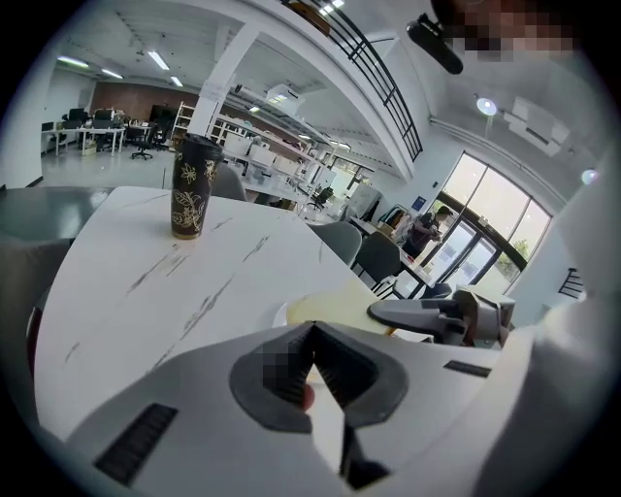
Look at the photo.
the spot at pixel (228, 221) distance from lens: 0.40 m.
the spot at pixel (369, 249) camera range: 1.36 m.
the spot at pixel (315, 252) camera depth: 0.51 m.
